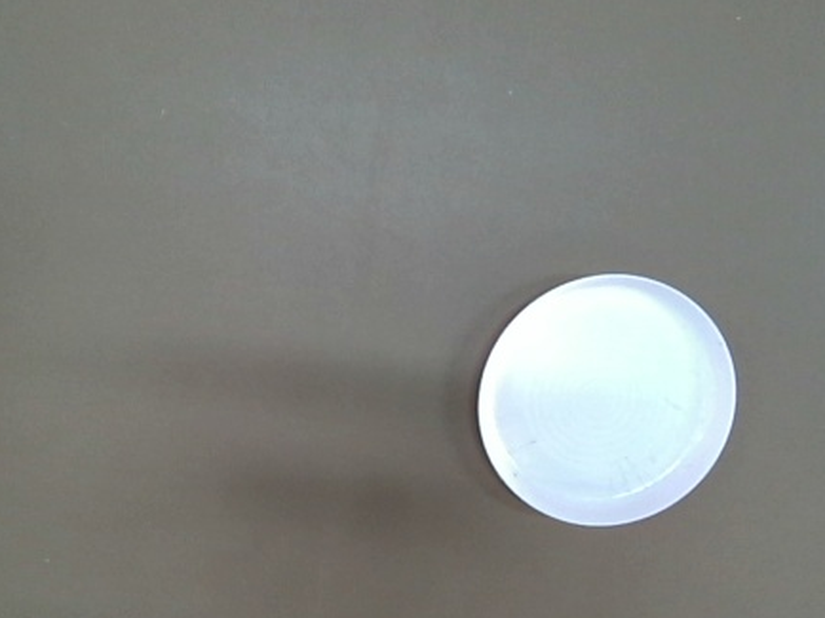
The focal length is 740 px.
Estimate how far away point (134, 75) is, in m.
0.509
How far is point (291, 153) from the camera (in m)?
0.518
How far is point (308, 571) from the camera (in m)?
0.575
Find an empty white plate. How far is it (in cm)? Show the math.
Position in the image: (607, 402)
Opposite edges: (478, 400), (736, 400)
Span in the image = 736 - 478 = 258 px
Actual span ~ 18.9 cm
Distance = focal length * actual span / span in the image = 740 * 18.9 / 258 = 54.2 cm
